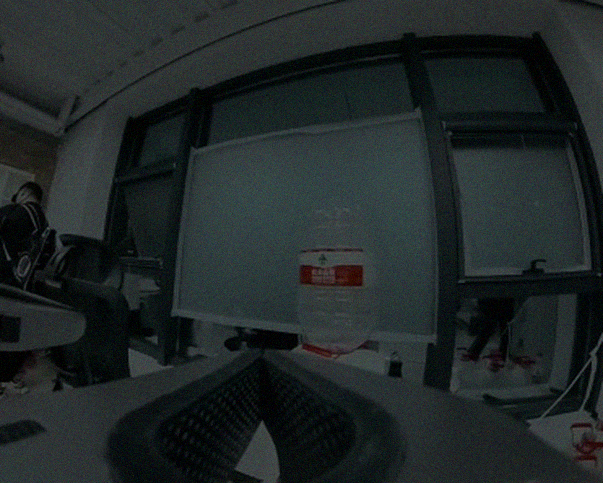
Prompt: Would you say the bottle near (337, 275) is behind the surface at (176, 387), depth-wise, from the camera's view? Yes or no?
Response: yes

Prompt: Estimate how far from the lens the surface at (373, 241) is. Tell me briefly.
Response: Roughly 68.6 cm from the viewpoint.

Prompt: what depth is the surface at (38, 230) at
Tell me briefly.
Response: Around 104.1 cm.

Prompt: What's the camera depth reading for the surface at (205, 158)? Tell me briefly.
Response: Roughly 161.2 cm.

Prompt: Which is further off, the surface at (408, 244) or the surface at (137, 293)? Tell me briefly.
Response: The more distant is the surface at (137, 293).

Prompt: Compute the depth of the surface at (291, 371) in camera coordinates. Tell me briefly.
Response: Roughly 8.8 cm.

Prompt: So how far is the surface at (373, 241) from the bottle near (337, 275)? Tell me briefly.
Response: Around 14.7 cm.

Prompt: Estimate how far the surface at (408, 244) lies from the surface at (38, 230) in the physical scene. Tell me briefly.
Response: Looks like 219.5 cm.

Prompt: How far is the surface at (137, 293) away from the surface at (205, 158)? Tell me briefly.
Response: I get 123.5 cm.

